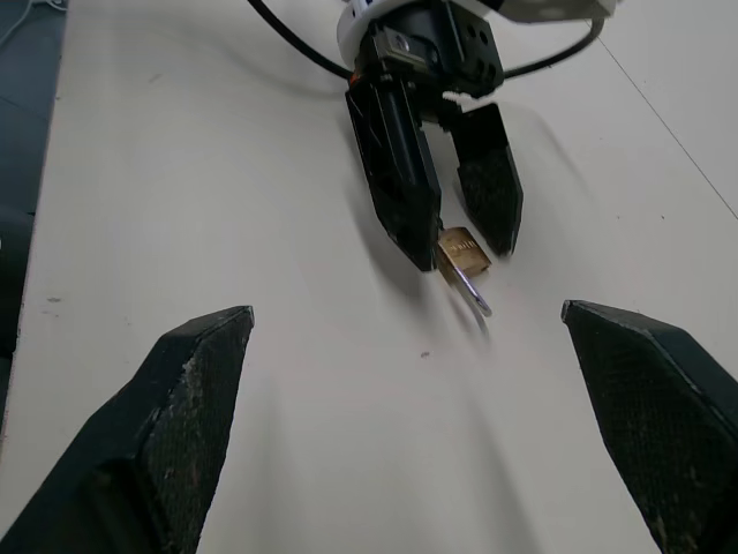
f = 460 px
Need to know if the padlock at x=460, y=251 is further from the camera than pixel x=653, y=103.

Nope.

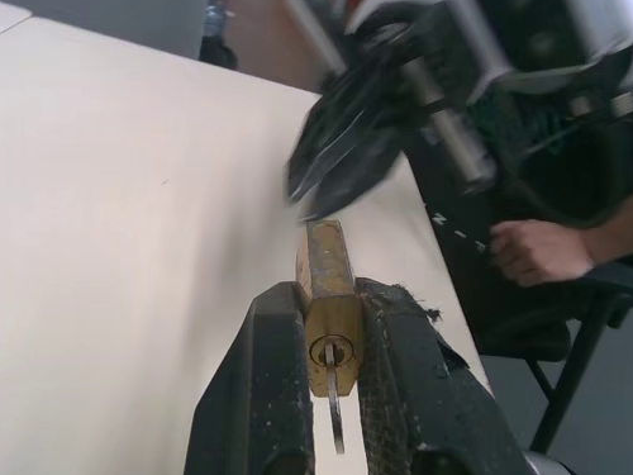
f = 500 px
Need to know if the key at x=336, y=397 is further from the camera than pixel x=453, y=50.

Nope.

